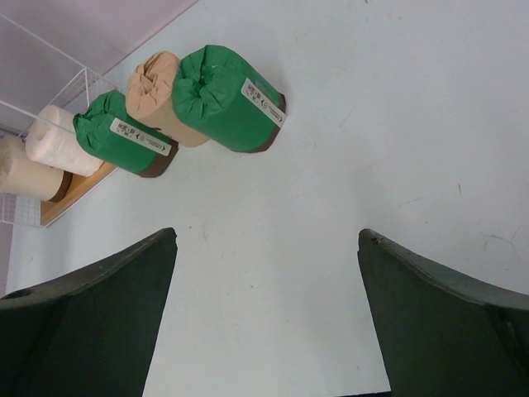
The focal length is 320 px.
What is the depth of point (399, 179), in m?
0.355
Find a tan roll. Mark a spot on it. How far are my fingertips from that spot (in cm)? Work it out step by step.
Where the fingertips would meet: pixel (265, 237), depth ≈ 14.9 cm
Tan roll: pixel (155, 82), depth ≈ 43.4 cm
Forward = object depth − fingertip depth = 43.4 − 14.9 = 28.5 cm
Right of the fingertips ≈ -15.1 cm
Down from the fingertips ≈ -17.7 cm
Distance = √(forward² + right² + down²) = √(28.5² + (-15.1)² + (-17.7)²) = 36.8 cm
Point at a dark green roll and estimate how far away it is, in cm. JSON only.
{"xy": [125, 136], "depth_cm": 47.1}
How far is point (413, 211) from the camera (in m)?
0.340
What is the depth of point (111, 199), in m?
0.616
